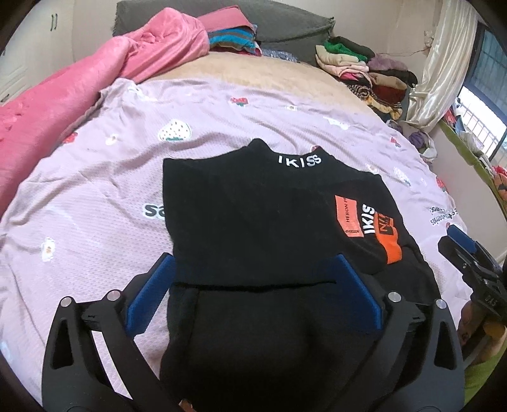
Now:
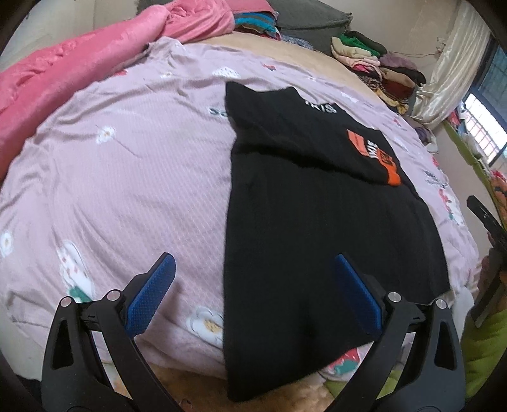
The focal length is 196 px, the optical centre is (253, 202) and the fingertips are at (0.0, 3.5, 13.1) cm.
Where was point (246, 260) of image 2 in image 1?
out of view
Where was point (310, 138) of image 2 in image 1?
[275, 243]
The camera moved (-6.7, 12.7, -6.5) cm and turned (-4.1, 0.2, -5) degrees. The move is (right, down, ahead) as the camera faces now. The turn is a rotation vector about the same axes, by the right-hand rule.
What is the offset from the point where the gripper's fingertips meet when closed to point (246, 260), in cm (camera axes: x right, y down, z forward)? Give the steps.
Match in image 1: out of view, so can't triangulate
Depth by eye ≈ 14.8 cm
Right of the camera = (x - centre x) · depth / focal length = (246 - 253) · 14.8 / 196 = -0.5 cm
Down from the camera = (y - centre y) · depth / focal length = (260 - 202) · 14.8 / 196 = 4.4 cm
From the fingertips = (right, down, depth) - fingertips = (-0.5, 4.4, 14.8) - (0.0, 3.5, 13.1) = (-0.5, 0.9, 1.7) cm
Between the fingers? maybe
